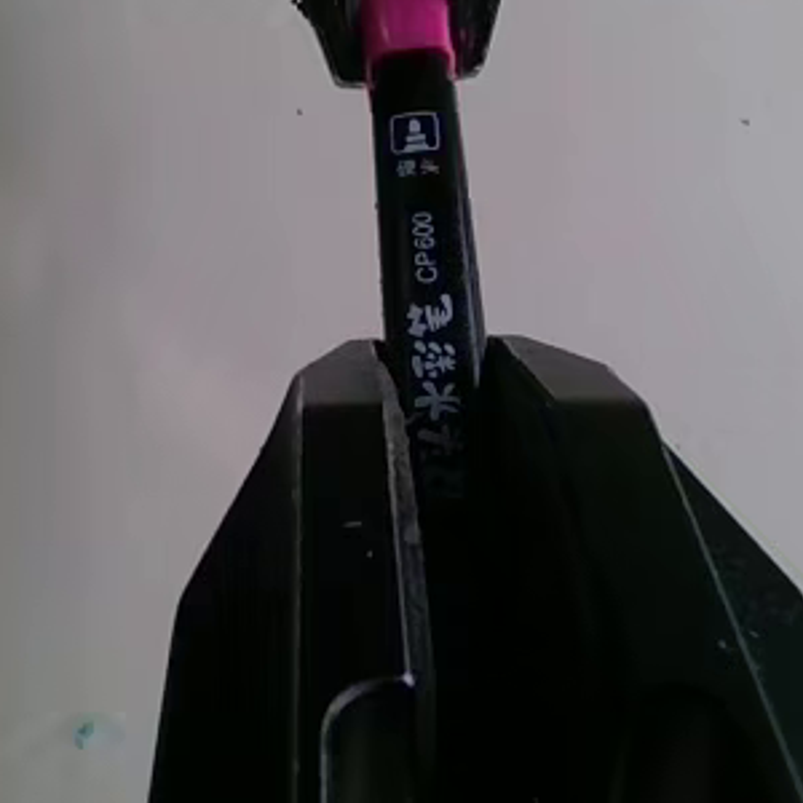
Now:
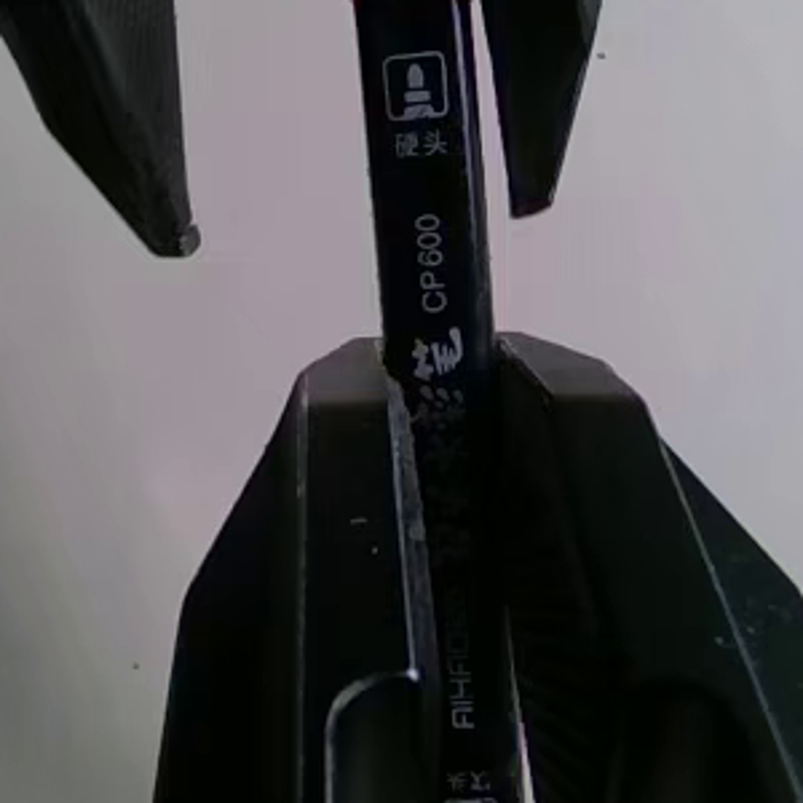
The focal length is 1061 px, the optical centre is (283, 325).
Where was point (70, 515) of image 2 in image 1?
[214, 493]
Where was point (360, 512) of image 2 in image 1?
on the gripper
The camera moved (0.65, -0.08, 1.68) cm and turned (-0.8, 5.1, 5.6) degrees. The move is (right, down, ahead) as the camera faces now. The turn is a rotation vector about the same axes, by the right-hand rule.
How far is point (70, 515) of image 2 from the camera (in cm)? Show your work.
Match in image 1: (214, 493)
Lens distortion: small
Corrected for the turn = (214, 493) rotated by (0.8, -5.1, -5.6) degrees = (135, 490)
Parallax in x = 135 − 70 = 65 px
Pixels from centre = 135 − 283 = -148 px
Depth = (focal length × move right − pixels from centre × move ahead) ÷ parallax = (1061 × 0.65 − (-148) × 1.68) ÷ 65 = (689.65 − (-248.64)) ÷ 65 = 938.29 ÷ 65 = 14.4 cm
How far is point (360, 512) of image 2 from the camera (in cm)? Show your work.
Match in image 1: it moves with the camera, so can't triangulate
Depth by eye ≈ 6.8 cm
